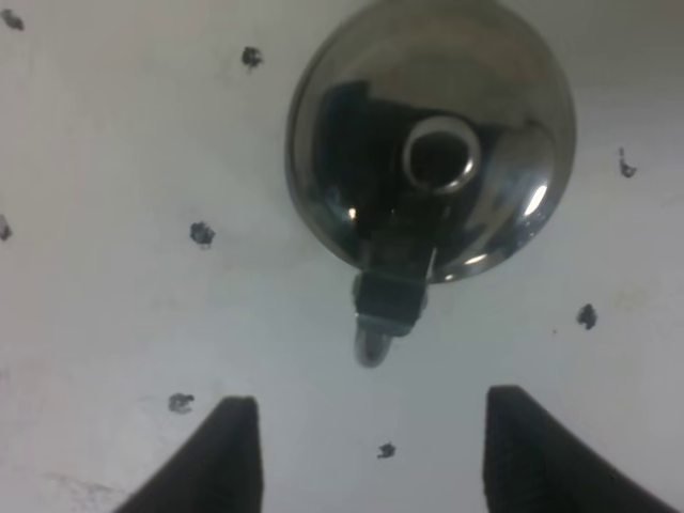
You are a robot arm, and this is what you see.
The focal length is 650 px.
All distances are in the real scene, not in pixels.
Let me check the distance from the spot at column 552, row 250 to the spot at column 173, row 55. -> Roughly 16.5 centimetres in a straight line.
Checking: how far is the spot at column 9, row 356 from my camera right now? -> It's 27.0 centimetres away.
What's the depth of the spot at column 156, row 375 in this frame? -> About 26.9 centimetres from the camera.
